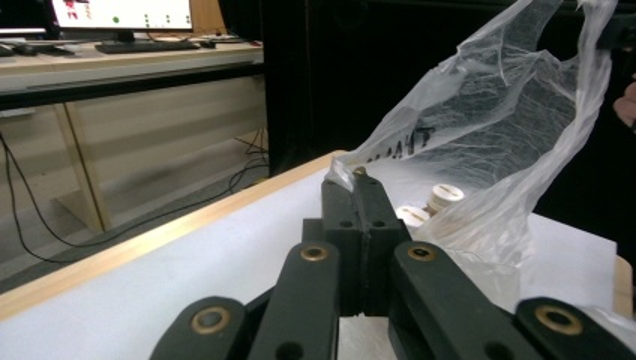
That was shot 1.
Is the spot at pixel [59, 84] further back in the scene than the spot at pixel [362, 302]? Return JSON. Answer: {"answer": true}
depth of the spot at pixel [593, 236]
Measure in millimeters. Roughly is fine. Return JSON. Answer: {"answer_mm": 547}
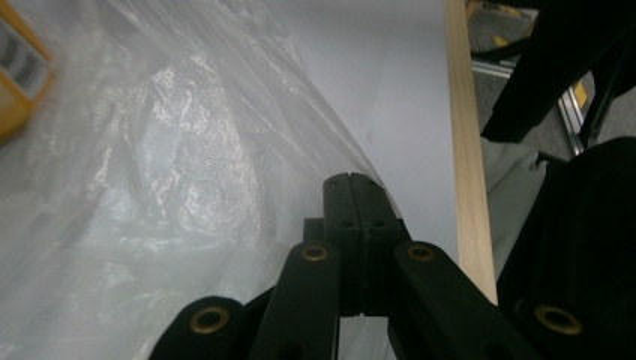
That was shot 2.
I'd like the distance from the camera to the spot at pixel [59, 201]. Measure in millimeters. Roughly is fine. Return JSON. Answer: {"answer_mm": 100}
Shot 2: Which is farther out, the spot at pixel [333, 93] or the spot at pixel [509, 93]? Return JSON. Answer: {"answer": "spot at pixel [509, 93]"}
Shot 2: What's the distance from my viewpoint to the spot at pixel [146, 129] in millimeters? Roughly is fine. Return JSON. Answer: {"answer_mm": 121}
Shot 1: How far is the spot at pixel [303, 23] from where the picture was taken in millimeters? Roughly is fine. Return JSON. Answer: {"answer_mm": 1302}
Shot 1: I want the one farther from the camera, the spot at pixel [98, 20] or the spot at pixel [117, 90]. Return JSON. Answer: {"answer": "spot at pixel [98, 20]"}
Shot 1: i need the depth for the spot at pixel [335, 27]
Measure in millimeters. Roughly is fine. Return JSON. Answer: {"answer_mm": 1229}
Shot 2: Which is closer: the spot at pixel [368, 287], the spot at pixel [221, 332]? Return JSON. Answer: {"answer": "spot at pixel [221, 332]"}
